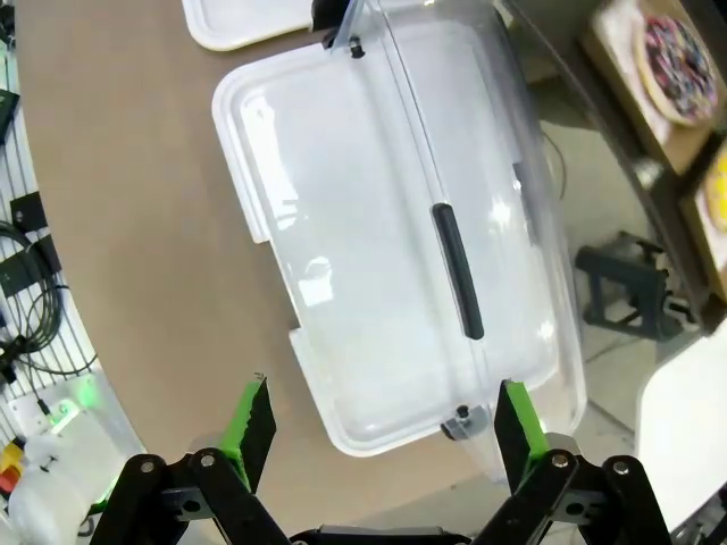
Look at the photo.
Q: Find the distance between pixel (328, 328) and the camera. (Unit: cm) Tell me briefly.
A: Pixel (328, 328) is at a depth of 45.6 cm.
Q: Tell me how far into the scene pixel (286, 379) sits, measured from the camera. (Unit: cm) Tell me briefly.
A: The camera's distance to pixel (286, 379) comes out to 46.6 cm.
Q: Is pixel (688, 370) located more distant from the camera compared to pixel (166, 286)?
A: yes
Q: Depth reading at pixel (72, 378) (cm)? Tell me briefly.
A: Looking through the camera, pixel (72, 378) is about 56.0 cm away.
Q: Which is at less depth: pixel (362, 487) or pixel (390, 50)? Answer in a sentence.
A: Between pixel (362, 487) and pixel (390, 50), the one closer to the camera is pixel (390, 50).
